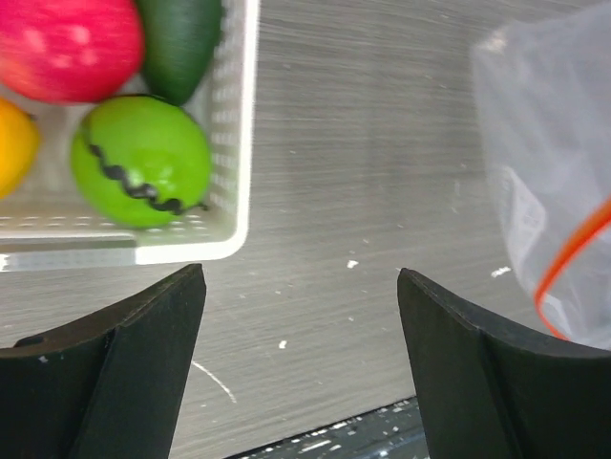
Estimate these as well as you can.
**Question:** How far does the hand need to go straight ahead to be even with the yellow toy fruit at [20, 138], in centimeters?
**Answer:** About 8.5 cm along the axis.

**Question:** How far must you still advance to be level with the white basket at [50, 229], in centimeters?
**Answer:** 6.5 cm along the approach axis.

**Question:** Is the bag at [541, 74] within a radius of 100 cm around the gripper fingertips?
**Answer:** Yes.

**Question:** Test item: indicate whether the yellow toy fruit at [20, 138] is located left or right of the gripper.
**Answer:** I'm going with left.

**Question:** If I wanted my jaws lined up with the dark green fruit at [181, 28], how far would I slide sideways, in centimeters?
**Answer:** Looks like 7.2 cm to the left.

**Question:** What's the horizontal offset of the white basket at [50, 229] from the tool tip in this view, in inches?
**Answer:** It comes to 6.2 in to the left.

